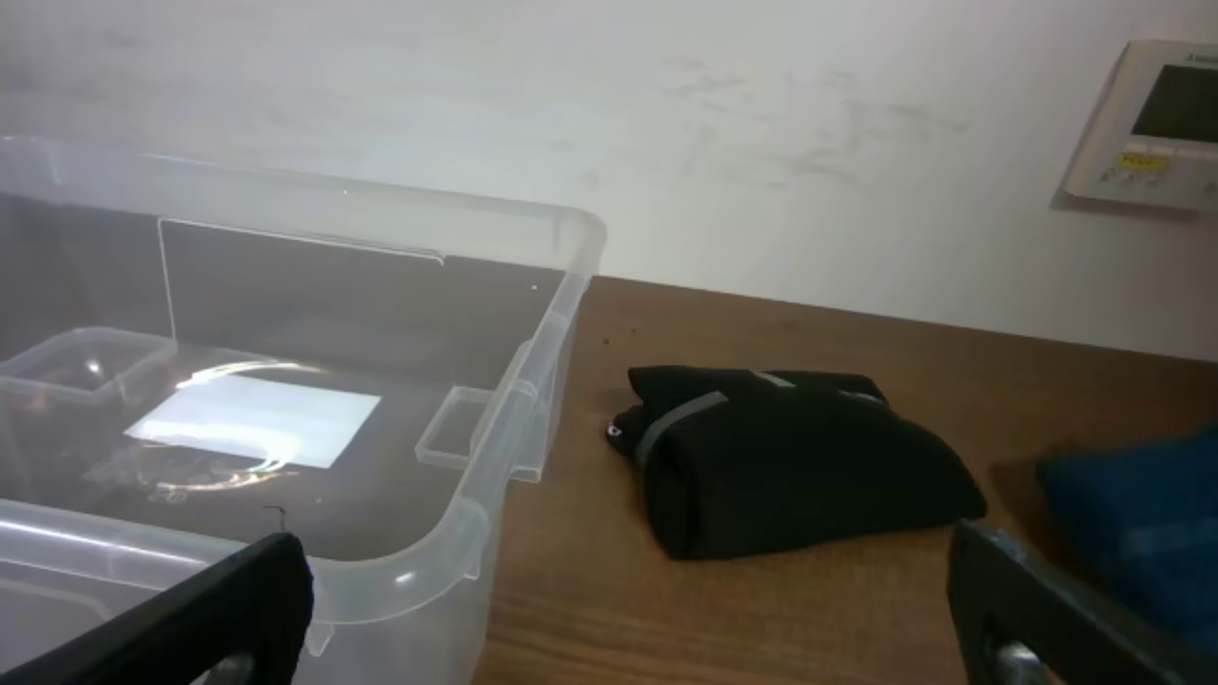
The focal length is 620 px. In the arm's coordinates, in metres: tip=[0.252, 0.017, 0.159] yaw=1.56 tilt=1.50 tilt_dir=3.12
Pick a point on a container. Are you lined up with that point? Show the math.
Container: pixel (286, 333)
Where the gripper would land if lowered vertically: below the picture
Offset right in the picture ≈ -0.207 m
Offset up in the picture ≈ 0.308 m
Picture right, in the arm's axes = (cos(yaw), sin(yaw)) = (cos(1.56), sin(1.56)) = (0.011, 1.000)
Picture up, in the arm's axes = (-sin(yaw), cos(yaw)) = (-1.000, 0.011)
Move = offset right · picture right + offset up · picture up = -0.207 · (0.011, 1.000) + 0.308 · (-1.000, 0.011) = (-0.310, -0.204) m
Target = tip + move = (0.252, 0.017) + (-0.310, -0.204) = (-0.058, -0.187) m
Distance to move = √((-0.310)² + (-0.204)²) = 0.371 m
Lined up (within 0.02 m)? 0.371 ≥ 0.02, so no
